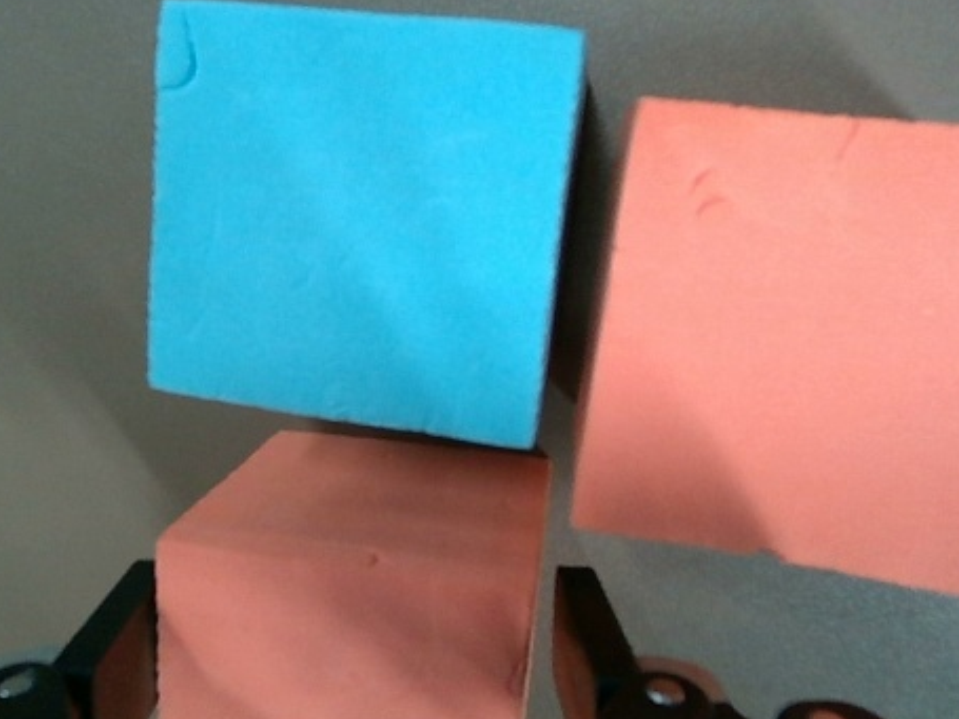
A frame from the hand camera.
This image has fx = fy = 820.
Question: In image coordinates where y increases downward, which object has the smaller y value: the orange block seen at x=350, y=620 or the light blue block seen at x=363, y=220? Return JSON.
Answer: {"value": "the light blue block"}

Question: If you cropped rows off the bottom of the photo one at a time, which of the light blue block seen at x=363, y=220 or the orange block seen at x=350, y=620 would disappear first? Return JSON.
Answer: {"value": "the orange block"}

